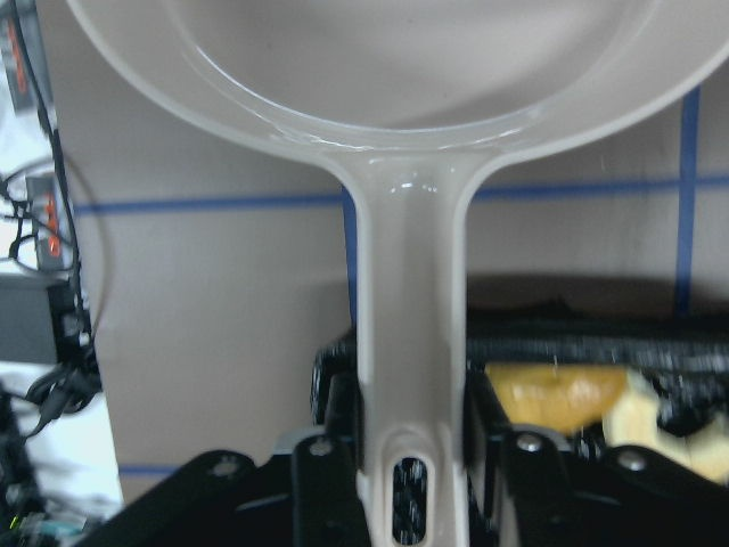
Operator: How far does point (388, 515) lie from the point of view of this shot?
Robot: ~148 mm
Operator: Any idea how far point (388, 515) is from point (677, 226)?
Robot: ~319 mm
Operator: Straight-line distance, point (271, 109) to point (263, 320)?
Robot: ~261 mm
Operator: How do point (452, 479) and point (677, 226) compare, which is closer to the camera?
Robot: Point (452, 479)
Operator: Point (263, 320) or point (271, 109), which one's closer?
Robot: Point (271, 109)
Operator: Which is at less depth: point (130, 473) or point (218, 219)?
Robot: Point (218, 219)
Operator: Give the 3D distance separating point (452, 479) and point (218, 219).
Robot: ~326 mm
